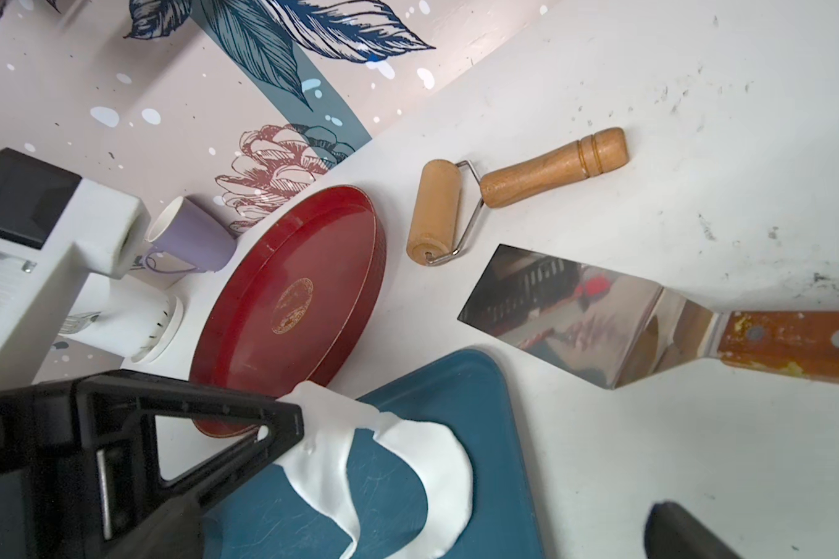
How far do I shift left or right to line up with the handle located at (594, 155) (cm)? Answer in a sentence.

To be in line with the handle located at (594, 155), the fingertips should slide 11 cm right.

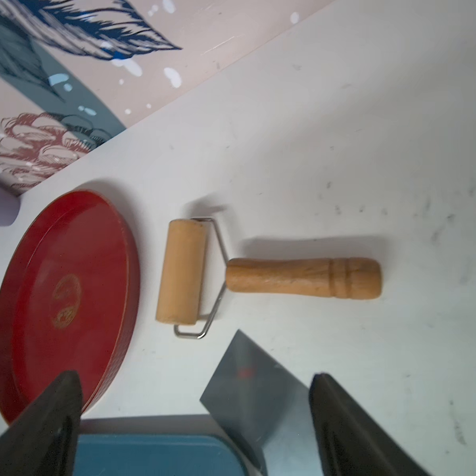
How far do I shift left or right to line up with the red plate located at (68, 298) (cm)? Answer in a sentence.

To be in line with the red plate located at (68, 298), the fingertips should slide 20 cm left.

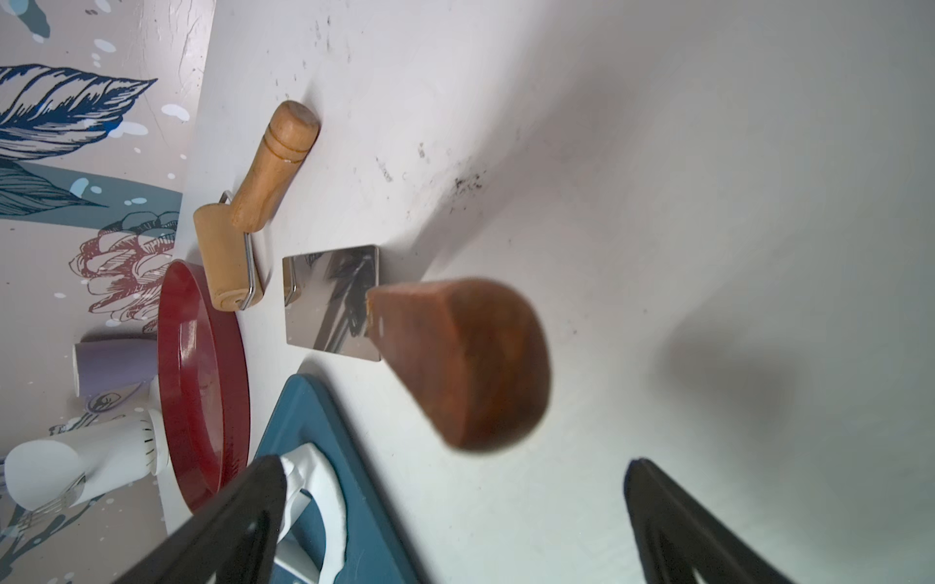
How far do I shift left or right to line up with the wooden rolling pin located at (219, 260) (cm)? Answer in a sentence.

To be in line with the wooden rolling pin located at (219, 260), the fingertips should slide 23 cm left.

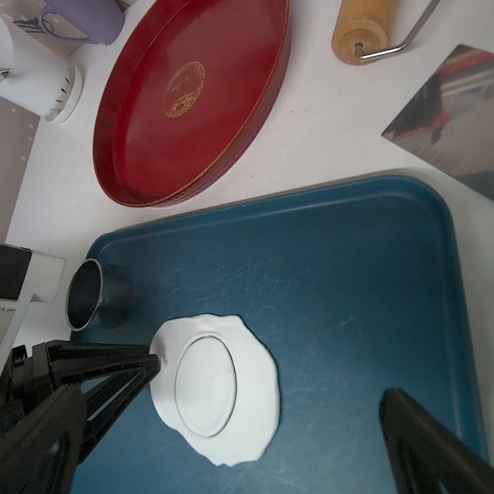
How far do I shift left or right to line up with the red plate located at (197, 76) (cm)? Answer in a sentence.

To be in line with the red plate located at (197, 76), the fingertips should slide 6 cm left.

